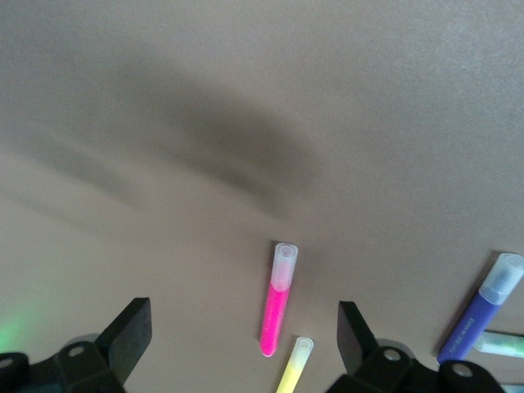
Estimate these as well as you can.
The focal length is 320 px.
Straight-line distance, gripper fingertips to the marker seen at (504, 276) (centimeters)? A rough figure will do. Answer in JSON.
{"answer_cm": 17}
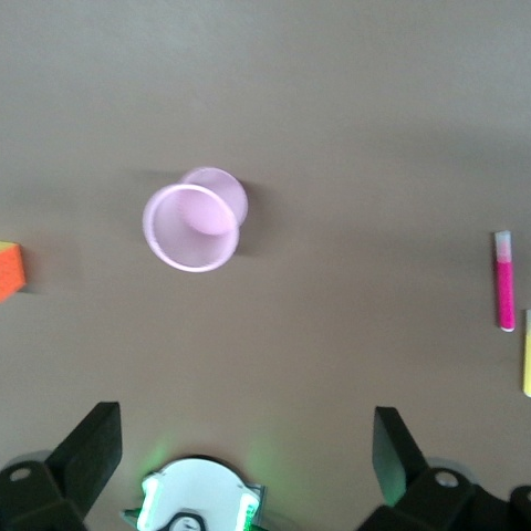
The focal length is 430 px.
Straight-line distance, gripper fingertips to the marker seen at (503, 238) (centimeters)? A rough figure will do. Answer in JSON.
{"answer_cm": 43}
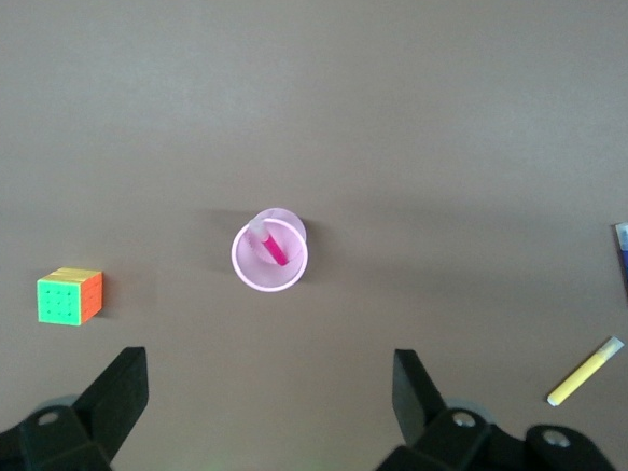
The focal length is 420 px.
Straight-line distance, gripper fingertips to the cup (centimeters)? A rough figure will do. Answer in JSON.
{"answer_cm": 39}
